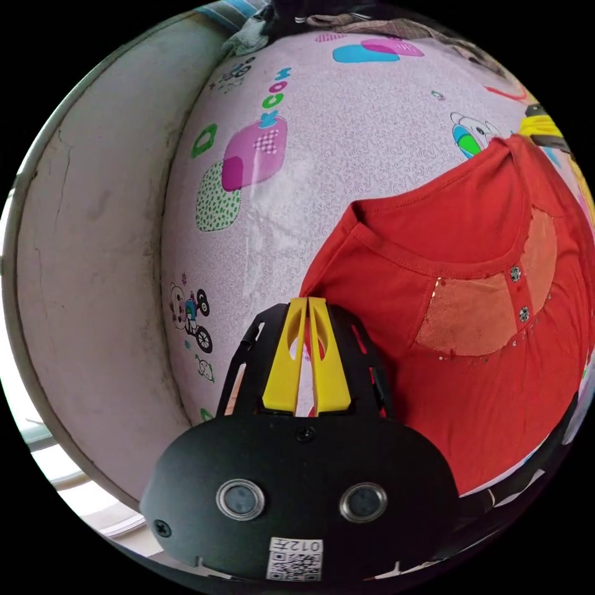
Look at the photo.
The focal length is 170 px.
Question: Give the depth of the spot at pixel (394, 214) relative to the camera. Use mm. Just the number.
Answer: 133

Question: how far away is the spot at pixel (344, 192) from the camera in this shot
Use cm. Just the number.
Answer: 15

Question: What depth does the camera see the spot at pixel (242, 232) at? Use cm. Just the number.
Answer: 21

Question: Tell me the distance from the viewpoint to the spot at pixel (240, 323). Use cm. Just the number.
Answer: 23

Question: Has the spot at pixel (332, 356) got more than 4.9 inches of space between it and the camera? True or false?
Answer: false

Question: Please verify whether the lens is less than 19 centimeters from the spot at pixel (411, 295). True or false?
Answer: true

